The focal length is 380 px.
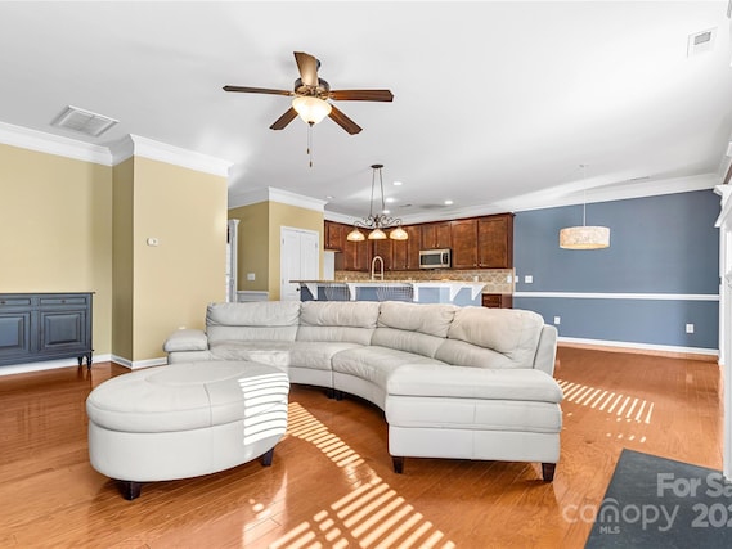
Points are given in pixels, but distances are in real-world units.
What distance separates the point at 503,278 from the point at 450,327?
4.84 metres

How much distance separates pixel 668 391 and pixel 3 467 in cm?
523

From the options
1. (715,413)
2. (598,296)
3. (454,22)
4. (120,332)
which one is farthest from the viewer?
(598,296)

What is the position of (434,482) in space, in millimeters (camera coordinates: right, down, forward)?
(362, 1096, 2010)

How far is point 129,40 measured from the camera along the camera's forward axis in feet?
8.72

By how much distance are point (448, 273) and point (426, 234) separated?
986 millimetres

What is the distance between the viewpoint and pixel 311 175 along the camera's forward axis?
18.7 feet

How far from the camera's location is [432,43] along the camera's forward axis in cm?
259

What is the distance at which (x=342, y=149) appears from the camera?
4.65m

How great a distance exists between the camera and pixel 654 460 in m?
2.24

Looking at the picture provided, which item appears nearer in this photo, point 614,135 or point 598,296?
point 614,135

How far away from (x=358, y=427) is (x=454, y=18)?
110 inches

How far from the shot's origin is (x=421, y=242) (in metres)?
8.59

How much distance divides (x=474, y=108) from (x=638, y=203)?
13.7 ft

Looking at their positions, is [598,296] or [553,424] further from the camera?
[598,296]

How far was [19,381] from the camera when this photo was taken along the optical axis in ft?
13.3

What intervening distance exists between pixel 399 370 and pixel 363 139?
3.01 metres

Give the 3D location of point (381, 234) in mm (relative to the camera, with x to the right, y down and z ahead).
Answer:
(233, -577, 5570)

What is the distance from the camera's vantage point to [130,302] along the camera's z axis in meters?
4.58

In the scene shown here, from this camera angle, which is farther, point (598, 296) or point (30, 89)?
point (598, 296)

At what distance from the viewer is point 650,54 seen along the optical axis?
2590 millimetres

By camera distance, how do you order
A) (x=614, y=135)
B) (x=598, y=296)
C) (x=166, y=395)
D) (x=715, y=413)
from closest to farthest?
(x=166, y=395) → (x=715, y=413) → (x=614, y=135) → (x=598, y=296)

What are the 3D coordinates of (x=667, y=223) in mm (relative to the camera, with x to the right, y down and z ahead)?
(4602, -784, 5717)
